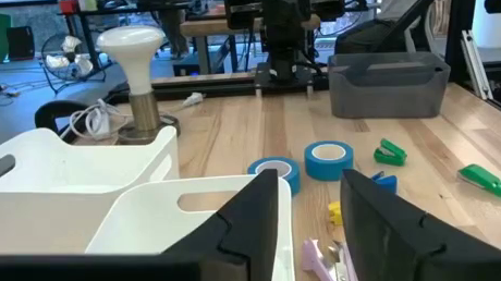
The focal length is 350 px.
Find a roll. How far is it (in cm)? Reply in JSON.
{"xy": [328, 157], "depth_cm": 44.7}
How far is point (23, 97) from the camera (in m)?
3.601
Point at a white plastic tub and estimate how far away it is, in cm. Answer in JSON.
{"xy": [28, 198], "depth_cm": 29.5}
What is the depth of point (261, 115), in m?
0.642
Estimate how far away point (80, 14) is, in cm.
340.9
